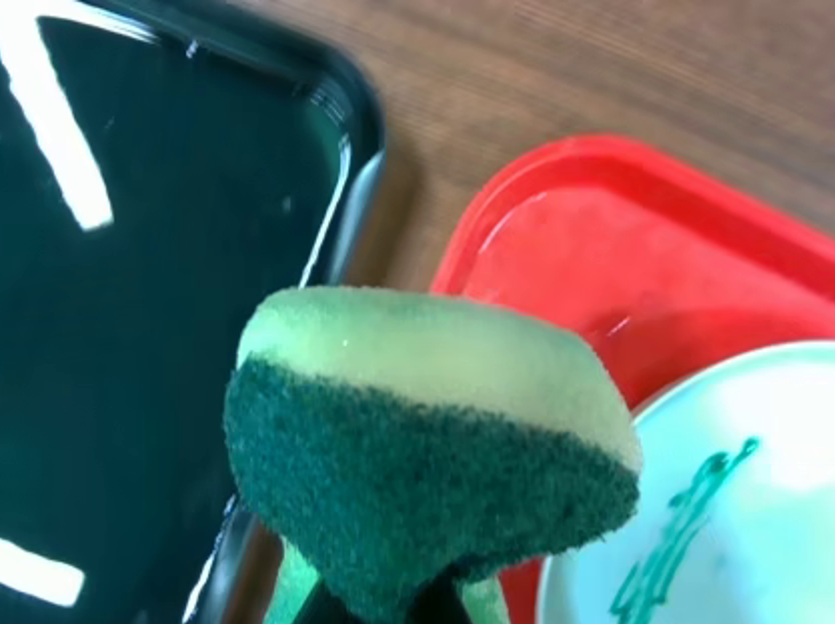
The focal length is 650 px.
Question: Is the breadth of the sponge smaller than 3 cm? (Y/N)
Answer: N.

Question: From the camera's point of view, is the red tray or the sponge farther away?
Answer: The red tray.

Question: Work out how far the sponge at (433, 447) is from the red tray at (611, 243). Answer in cm. No need to be exact.
Answer: Approx. 17 cm.

